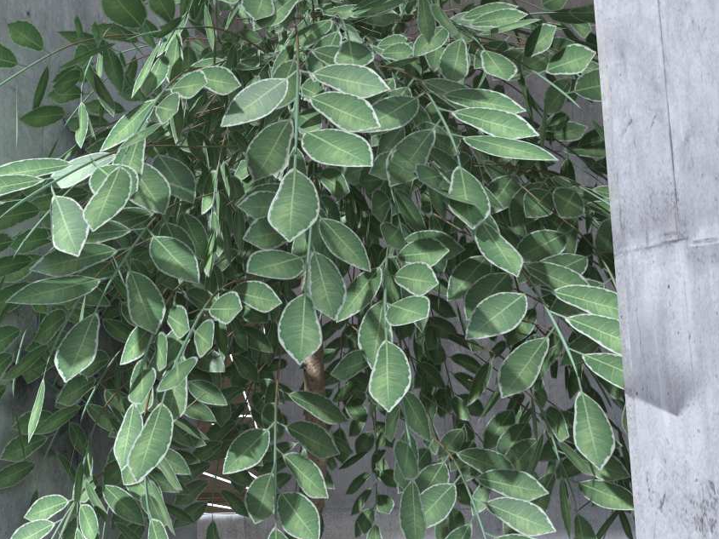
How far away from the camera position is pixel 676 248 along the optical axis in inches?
23.2

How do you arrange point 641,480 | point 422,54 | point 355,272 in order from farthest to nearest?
point 355,272
point 422,54
point 641,480

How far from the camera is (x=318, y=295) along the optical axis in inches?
26.5

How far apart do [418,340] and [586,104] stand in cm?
339

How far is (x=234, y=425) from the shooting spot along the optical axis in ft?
3.99

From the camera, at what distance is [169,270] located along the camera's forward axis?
0.73m

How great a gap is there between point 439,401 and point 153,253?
0.65 metres

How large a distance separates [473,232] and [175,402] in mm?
296

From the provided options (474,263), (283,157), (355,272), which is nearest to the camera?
(283,157)

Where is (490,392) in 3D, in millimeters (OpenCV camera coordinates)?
(714, 669, 4024)

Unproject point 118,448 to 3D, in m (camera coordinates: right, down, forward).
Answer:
(-0.22, 0.16, 0.67)

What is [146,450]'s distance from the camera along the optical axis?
1.83 ft

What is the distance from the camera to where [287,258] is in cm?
62

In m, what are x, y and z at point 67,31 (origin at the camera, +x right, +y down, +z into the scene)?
(-0.37, -0.29, 1.01)

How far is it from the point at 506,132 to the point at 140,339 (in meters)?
0.40

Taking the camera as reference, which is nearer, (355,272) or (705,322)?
(705,322)

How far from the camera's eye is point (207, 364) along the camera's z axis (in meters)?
1.13

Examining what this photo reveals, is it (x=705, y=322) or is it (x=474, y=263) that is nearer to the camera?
(x=705, y=322)

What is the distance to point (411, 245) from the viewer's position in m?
0.69

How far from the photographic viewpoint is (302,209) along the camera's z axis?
2.03 feet

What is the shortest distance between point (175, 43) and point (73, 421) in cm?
52

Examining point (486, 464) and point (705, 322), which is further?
point (486, 464)

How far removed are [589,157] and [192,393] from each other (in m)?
0.65
